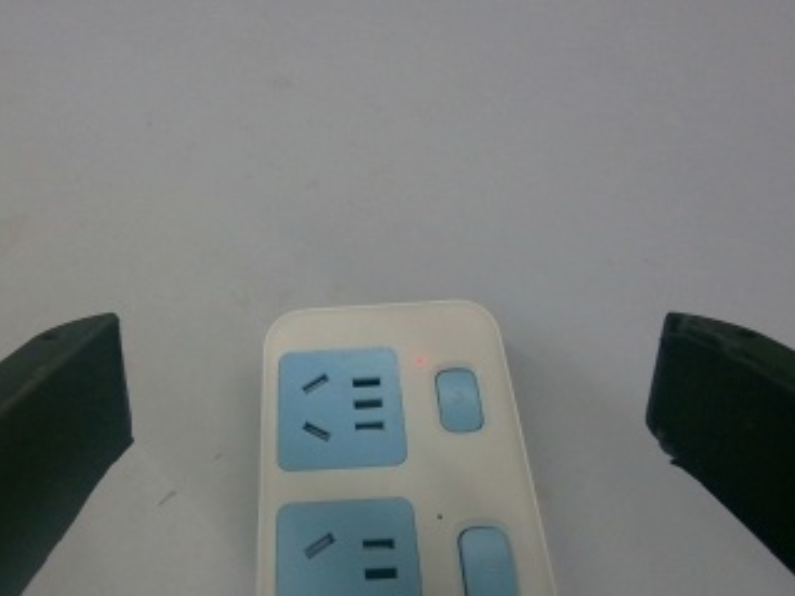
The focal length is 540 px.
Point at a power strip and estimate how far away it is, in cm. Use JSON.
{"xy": [401, 515], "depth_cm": 13.5}
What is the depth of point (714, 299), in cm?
19.6
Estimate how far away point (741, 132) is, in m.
0.238
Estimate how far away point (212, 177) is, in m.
0.236
